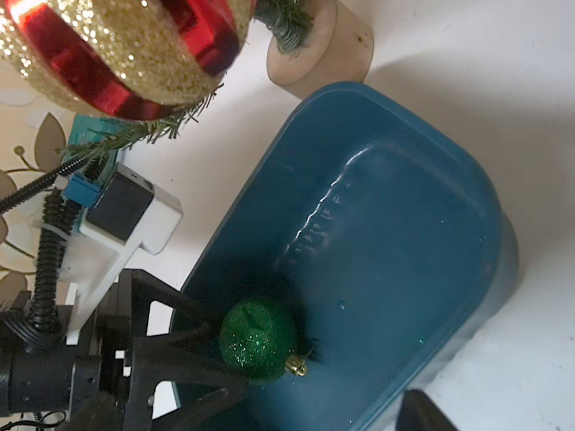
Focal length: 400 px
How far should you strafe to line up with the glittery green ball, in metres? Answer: To line the gripper up with the glittery green ball, it needs to move 0.008 meters right.
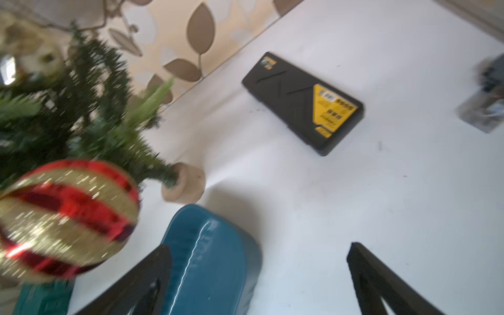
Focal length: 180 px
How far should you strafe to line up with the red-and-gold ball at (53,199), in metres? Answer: To line the gripper up with the red-and-gold ball, it needs to move 0.121 meters left.
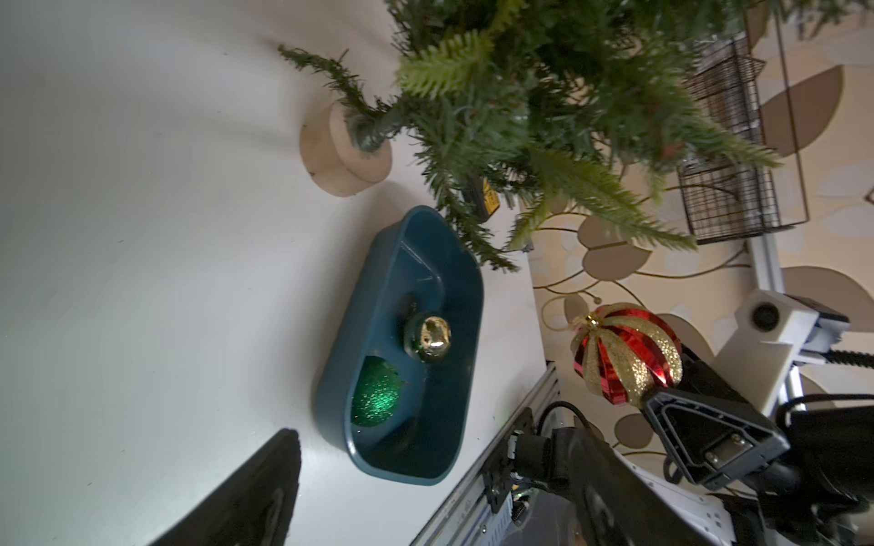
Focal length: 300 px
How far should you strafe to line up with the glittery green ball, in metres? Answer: To line the gripper up with the glittery green ball, it needs to move 0.050 meters left.
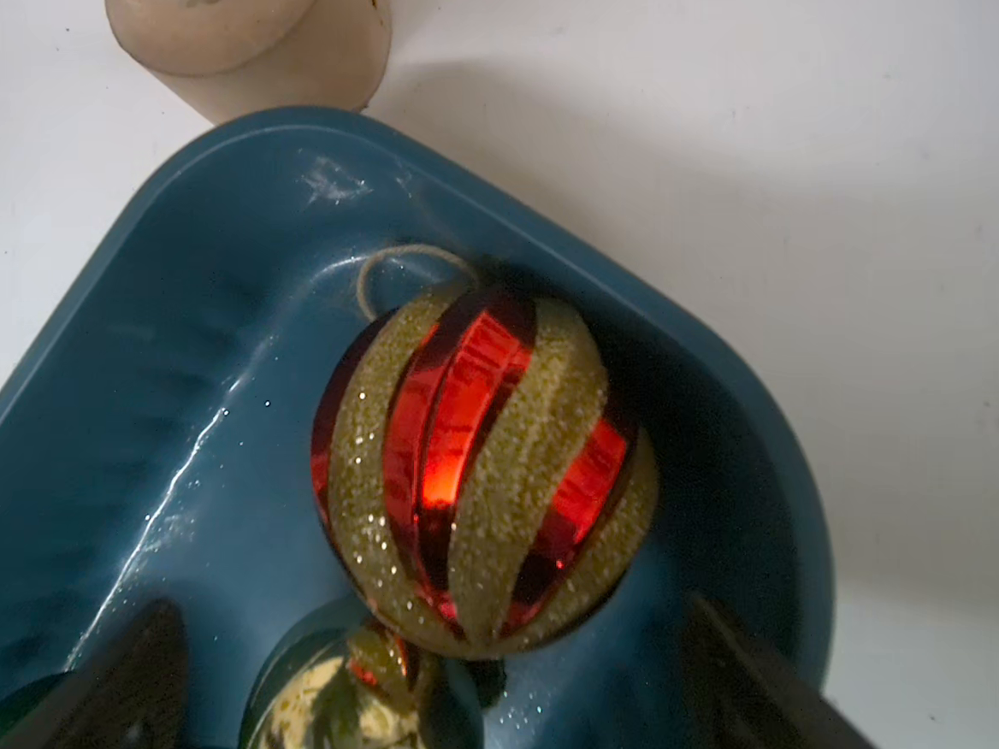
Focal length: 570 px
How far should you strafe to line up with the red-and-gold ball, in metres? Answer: To line the gripper up with the red-and-gold ball, it needs to move 0.012 meters right.
